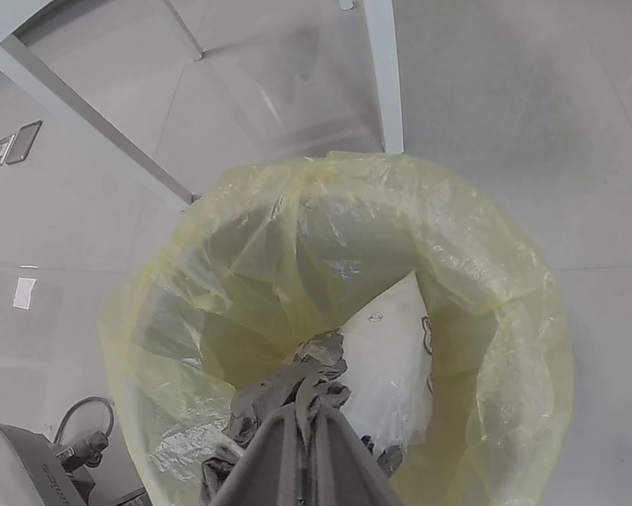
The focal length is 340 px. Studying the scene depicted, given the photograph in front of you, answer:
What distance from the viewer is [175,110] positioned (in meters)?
0.617

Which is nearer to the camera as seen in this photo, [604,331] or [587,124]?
[604,331]

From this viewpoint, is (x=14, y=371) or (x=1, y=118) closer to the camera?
(x=14, y=371)

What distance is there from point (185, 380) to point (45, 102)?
328 millimetres

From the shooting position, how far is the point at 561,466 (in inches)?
11.64

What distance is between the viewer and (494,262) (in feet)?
0.506

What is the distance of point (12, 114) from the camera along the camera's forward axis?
88.1cm

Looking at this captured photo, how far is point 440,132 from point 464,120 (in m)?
0.044

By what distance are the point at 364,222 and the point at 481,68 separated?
45.9 cm

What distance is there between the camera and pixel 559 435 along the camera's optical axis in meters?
0.127

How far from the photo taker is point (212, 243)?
20.2cm

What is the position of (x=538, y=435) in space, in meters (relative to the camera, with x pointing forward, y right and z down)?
(0.127, 0.100, 0.082)

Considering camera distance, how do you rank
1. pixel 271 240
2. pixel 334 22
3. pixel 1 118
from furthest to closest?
pixel 1 118 > pixel 334 22 > pixel 271 240

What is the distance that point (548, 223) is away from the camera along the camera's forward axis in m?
0.380

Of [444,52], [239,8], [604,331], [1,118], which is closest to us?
[604,331]

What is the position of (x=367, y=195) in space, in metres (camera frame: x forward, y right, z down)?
(0.185, 0.029, -0.032)

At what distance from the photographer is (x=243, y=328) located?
0.221 meters

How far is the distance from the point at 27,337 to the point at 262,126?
61.8cm

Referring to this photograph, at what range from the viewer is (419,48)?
20.19 inches

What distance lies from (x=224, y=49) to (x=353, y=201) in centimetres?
64.7

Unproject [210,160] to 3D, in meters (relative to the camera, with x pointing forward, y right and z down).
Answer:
(0.546, -0.179, -0.156)

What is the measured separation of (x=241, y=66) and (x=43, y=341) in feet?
2.162

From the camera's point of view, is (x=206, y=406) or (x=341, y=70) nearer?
(x=206, y=406)
